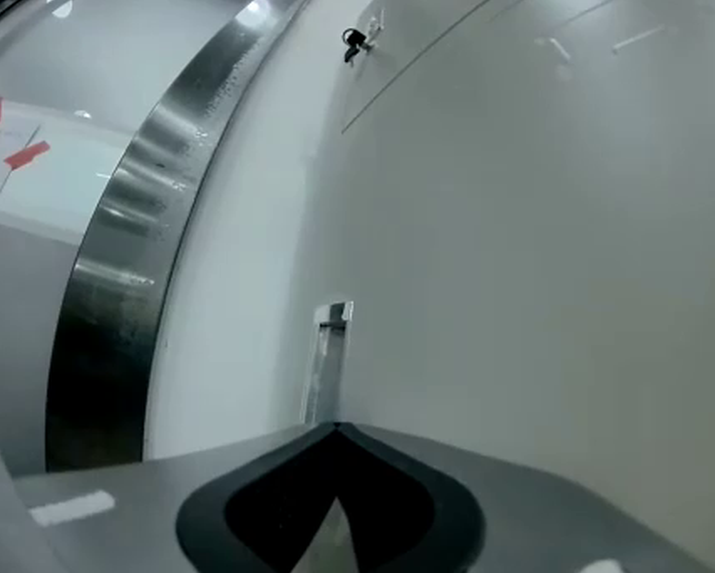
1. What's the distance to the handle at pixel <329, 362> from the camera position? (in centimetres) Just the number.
14.6
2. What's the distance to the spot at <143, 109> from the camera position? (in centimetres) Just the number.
16.9
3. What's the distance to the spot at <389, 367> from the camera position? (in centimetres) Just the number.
11.7
